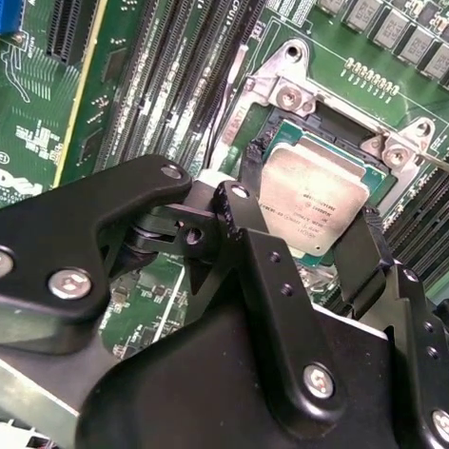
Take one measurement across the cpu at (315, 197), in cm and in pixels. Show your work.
Physical size ≈ 4.2 cm
Edge pixels: (262, 168), (354, 218)
Size in pixels = √((354 − 262)² + (218 − 168)²) = 105 px
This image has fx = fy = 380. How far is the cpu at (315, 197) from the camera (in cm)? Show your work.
Distance from the camera = focal length × physical size ÷ size in pixels = 380 × 4.2 ÷ 105 = 15.2 cm
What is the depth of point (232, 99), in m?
0.134
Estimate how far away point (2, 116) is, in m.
0.138
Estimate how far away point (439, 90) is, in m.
0.134
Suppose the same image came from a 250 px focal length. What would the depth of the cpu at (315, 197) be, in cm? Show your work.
Distance from the camera = focal length × physical size ÷ size in pixels = 250 × 4.2 ÷ 105 = 10.0 cm
